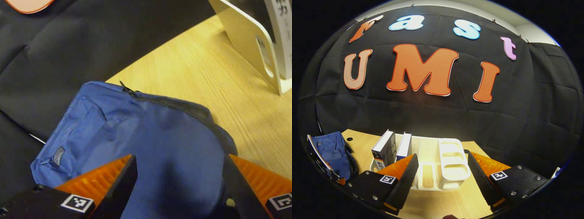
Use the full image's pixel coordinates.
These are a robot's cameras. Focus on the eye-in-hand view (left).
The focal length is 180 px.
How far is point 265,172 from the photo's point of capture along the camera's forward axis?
0.326 ft

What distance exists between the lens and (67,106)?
0.729m

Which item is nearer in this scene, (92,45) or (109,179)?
(109,179)

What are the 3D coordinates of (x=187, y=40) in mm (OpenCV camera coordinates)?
(131, -257, 530)

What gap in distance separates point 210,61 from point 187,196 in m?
0.350

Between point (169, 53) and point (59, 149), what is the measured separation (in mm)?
454

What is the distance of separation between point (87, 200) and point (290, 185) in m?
0.119

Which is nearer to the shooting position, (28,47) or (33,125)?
(28,47)

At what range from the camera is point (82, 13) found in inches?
18.55

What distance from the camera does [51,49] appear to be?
0.559m

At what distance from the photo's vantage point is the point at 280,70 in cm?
22.7

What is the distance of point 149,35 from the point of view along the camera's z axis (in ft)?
1.889

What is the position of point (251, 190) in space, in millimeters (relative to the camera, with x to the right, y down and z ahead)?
(60, 59, 85)

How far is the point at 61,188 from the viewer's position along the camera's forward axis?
98 millimetres

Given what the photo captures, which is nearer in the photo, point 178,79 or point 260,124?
point 260,124

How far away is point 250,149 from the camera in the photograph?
0.757ft

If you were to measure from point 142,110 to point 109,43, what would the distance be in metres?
0.397
